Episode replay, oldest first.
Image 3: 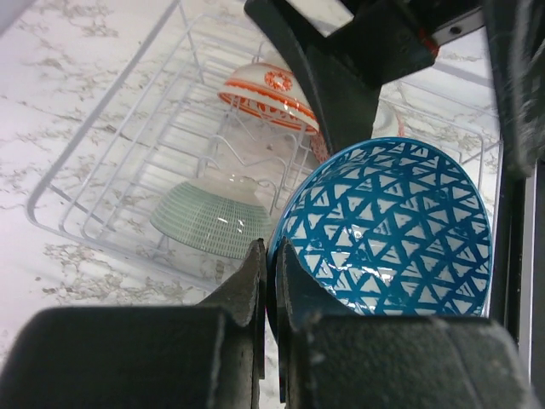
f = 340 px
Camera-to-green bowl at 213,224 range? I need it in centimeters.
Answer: approximately 25.4 centimeters
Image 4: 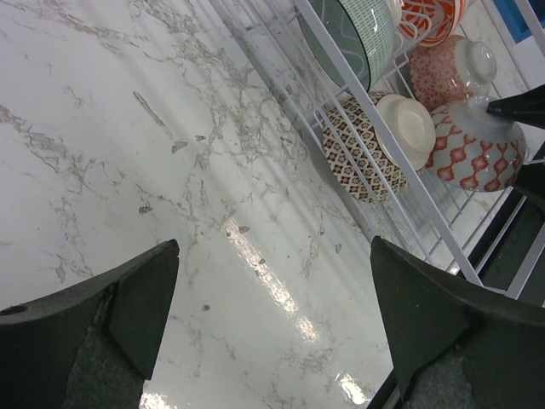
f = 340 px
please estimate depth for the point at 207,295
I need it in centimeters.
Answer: approximately 27.6 centimeters
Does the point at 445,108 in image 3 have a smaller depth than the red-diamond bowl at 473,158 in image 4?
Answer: no
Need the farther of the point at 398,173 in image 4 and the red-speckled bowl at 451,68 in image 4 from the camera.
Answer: the red-speckled bowl at 451,68 in image 4
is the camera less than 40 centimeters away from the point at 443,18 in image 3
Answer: yes
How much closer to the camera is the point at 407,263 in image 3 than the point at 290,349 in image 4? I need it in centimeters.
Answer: 11.7 centimeters
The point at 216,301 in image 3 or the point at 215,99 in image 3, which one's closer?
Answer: the point at 216,301 in image 3
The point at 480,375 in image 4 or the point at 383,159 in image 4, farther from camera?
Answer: the point at 383,159 in image 4
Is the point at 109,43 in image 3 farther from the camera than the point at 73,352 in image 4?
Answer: yes
